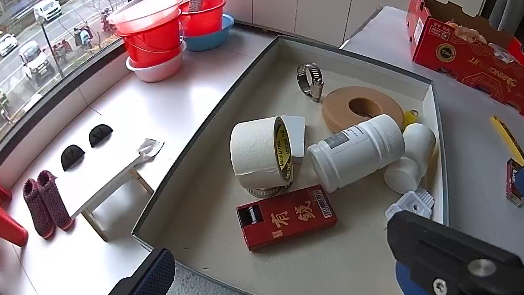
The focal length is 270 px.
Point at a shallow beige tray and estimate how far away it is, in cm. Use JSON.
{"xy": [326, 268], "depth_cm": 17.9}
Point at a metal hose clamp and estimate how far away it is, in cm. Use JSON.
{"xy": [309, 78], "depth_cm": 26.6}
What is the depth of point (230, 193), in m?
0.21
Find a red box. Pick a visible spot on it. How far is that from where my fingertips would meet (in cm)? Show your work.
Where the fingertips would meet: at (284, 243), depth ≈ 13.1 cm
Red box: at (287, 218), depth ≈ 18.6 cm
Forward = object depth − fingertip depth = 18.6 − 13.1 = 5.5 cm
Right of the fingertips ≈ 0.2 cm
Down from the fingertips ≈ -0.3 cm
Straight-line distance = √(forward² + right² + down²) = √(5.5² + 0.2² + (-0.3)²) = 5.5 cm
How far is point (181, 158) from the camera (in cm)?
18.6
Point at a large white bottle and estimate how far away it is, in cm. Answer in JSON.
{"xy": [356, 152], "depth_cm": 18.4}
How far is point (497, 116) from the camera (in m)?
0.32
